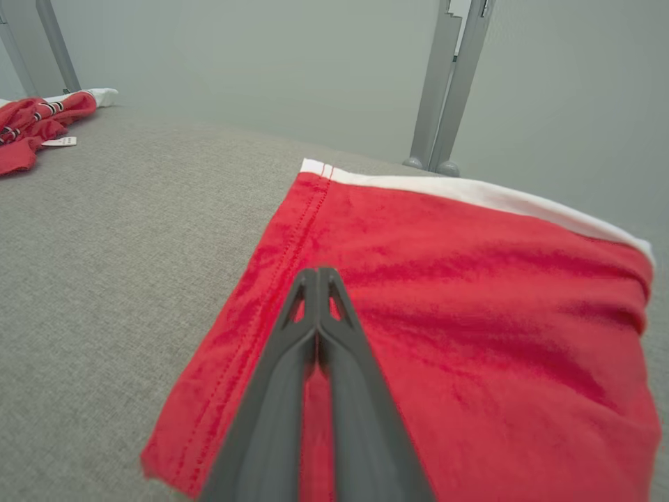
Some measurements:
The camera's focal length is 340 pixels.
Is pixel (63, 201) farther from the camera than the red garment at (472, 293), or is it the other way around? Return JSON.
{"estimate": "pixel (63, 201)"}
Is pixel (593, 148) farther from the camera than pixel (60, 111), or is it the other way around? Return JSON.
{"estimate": "pixel (593, 148)"}
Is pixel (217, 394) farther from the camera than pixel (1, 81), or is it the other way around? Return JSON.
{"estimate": "pixel (1, 81)"}
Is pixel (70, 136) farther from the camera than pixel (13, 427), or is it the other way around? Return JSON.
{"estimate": "pixel (70, 136)"}
